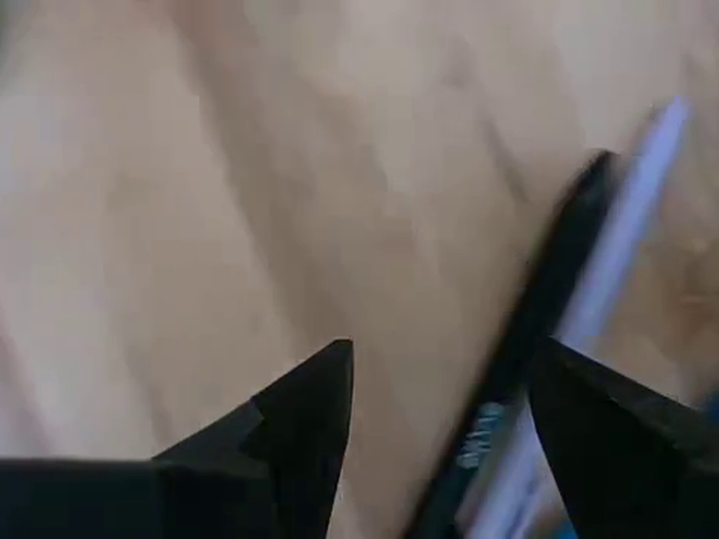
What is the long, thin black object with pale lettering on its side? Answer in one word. Pen
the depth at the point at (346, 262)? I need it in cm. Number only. 13.0
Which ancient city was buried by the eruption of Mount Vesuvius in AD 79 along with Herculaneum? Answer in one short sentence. The city was Pompeii.
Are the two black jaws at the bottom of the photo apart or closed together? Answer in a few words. Apart
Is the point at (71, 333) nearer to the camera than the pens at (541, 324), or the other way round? pens at (541, 324)
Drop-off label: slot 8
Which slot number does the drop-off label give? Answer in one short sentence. The label gives slot 8.
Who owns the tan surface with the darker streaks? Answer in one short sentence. The photo can't show who owns it.
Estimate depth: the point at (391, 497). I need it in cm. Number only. 13.5
